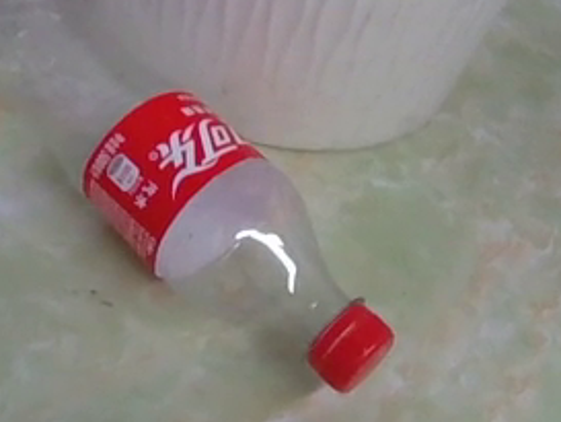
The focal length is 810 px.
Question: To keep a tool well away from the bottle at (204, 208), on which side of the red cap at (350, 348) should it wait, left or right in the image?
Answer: right

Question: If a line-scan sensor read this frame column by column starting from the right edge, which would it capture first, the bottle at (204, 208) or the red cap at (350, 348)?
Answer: the red cap

